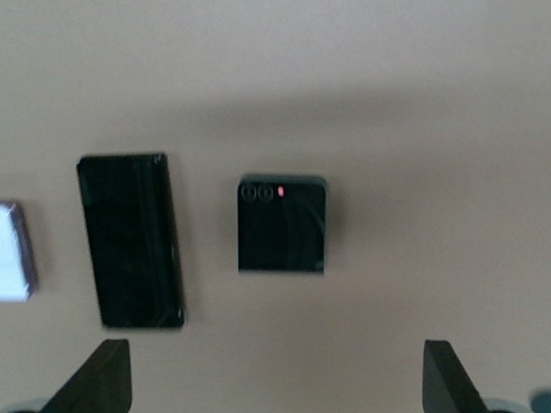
Compute the lateral displacement of the long slim black slab at (130, 239) from the center of the fingertips. Give it in cm. Count left as positive. -> 13.9
How far forward along the approach axis does the long slim black slab at (130, 239) sit relative to the gripper's fingertips (cm)? -> 24.7
